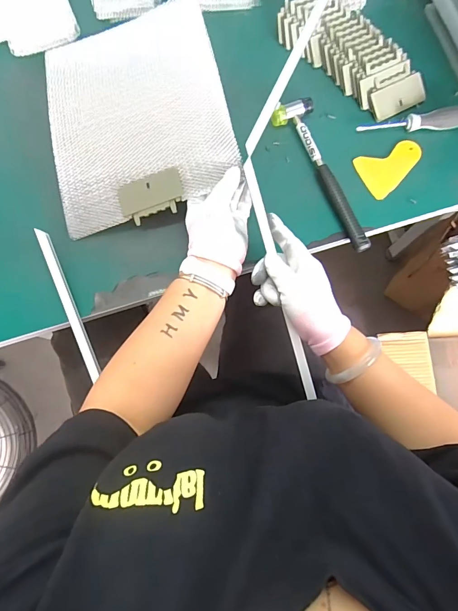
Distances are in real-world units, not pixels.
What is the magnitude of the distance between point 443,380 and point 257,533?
995mm

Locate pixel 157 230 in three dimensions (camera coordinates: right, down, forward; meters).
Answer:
(-0.094, -0.100, 0.474)

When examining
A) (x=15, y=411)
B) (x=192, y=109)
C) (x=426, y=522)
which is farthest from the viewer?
(x=15, y=411)

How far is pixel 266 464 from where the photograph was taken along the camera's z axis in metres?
0.269

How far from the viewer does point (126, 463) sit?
27.3 centimetres

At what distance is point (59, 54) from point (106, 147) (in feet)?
0.648

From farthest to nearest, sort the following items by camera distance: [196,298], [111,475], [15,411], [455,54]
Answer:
[15,411]
[455,54]
[196,298]
[111,475]

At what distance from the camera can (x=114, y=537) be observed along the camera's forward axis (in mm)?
210

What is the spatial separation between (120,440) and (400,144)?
1.788ft

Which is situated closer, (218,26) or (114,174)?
(114,174)

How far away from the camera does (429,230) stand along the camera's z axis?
3.517ft

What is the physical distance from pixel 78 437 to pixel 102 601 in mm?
164

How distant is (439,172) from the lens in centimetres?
56.3

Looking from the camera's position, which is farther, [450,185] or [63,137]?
[450,185]

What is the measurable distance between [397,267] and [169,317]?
1.080 meters

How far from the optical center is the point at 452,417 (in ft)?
1.256

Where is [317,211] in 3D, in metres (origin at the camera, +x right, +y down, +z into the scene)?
(0.126, -0.135, 0.512)

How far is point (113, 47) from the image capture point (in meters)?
0.537

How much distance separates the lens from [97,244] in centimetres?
49.0

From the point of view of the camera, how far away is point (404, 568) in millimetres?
211

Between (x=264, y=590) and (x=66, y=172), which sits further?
(x=66, y=172)

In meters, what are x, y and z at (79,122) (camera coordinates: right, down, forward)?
(-0.212, -0.259, 0.508)

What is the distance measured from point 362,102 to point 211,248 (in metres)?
0.340
